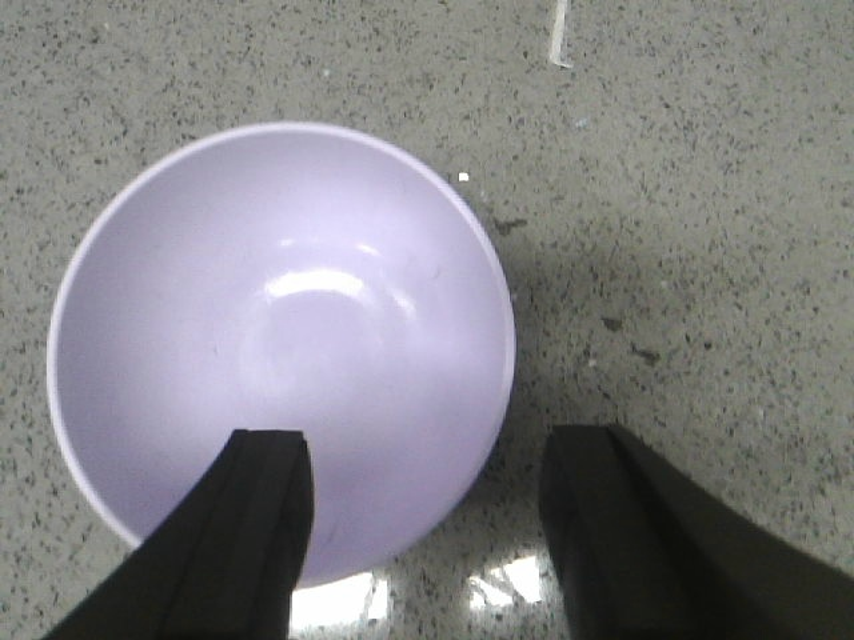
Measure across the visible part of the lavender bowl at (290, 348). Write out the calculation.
Real size ≈ 13.4 cm
Edge pixels: (58, 291), (508, 403)
Apparent size = √((508 − 58)² + (403 − 291)²) = 464 px
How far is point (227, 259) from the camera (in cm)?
23.1
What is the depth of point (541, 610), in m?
0.229
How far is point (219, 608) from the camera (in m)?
0.072
